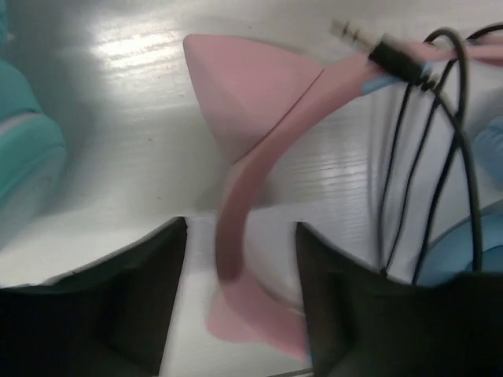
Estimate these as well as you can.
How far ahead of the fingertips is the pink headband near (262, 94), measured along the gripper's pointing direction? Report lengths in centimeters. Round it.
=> I'd say 4 centimeters.
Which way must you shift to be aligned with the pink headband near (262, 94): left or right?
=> Going by the photo, right.
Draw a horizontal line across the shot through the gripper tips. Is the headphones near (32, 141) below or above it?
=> In the shot, the headphones near (32, 141) is above the gripper tips.
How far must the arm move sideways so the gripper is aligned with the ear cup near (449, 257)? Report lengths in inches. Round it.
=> That's 5 inches right.
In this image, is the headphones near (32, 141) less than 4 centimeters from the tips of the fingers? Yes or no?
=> No
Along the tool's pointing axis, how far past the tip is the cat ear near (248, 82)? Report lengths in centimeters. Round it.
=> The cat ear near (248, 82): 4 centimeters.
